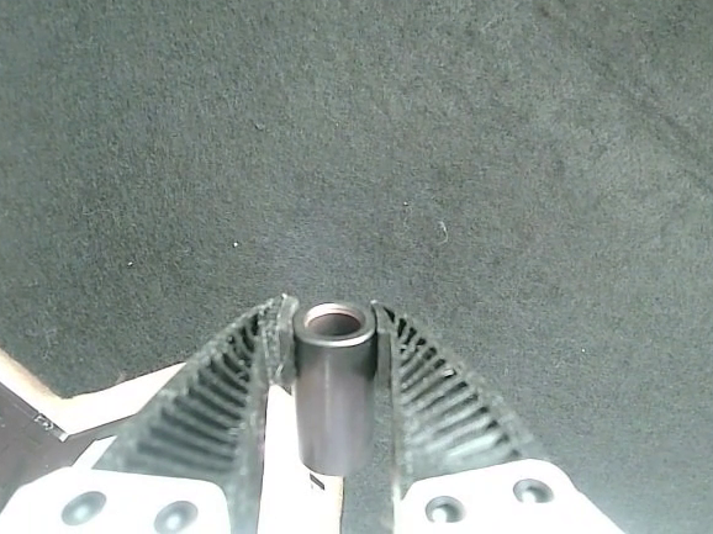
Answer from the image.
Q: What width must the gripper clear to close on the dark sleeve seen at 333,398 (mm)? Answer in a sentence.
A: The width across the dark sleeve seen at 333,398 works out to 18 millimetres.
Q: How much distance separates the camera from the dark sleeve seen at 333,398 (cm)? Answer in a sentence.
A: Looking through the camera, the dark sleeve seen at 333,398 is about 12.3 centimetres away.
